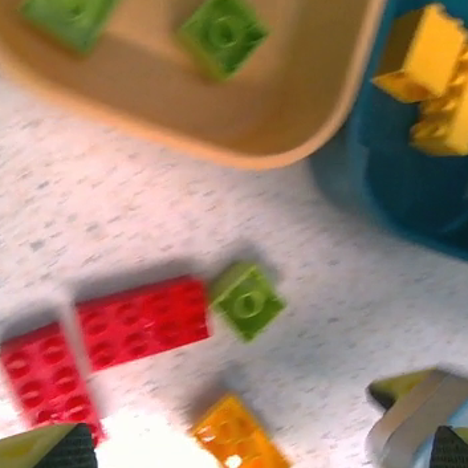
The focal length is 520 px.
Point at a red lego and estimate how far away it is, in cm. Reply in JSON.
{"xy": [142, 322], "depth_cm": 25.3}
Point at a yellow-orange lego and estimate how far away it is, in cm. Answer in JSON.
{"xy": [231, 432], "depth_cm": 28.3}
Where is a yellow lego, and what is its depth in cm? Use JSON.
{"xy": [428, 39], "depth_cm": 27.8}
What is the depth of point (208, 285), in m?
0.285
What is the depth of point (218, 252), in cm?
28.5
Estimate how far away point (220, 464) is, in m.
0.283
